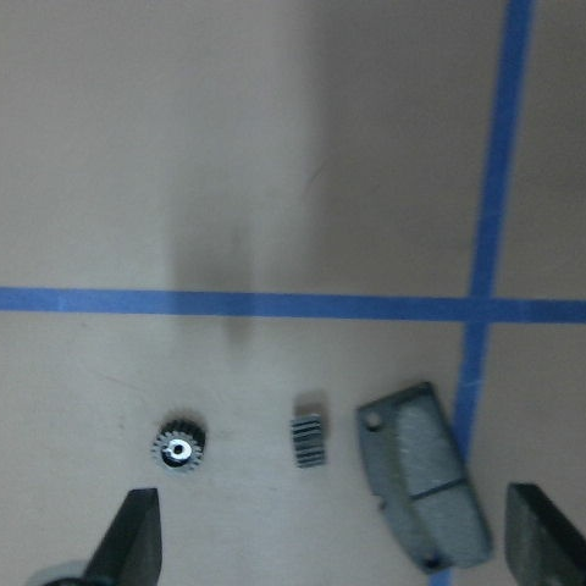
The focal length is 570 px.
If this photo were flipped left to right, would the small dark toothed bearing gear @ 180,442 appear to the right or left of the small dark ribbed bearing gear @ 304,427?
[1] left [2] right
[2]
From the camera's view, which side of the small dark ribbed bearing gear @ 304,427 faces away from the small dark toothed bearing gear @ 180,442, right or left, so a sideways reach there won't hit the small dark toothed bearing gear @ 180,442?
[1] right [2] left
[1]
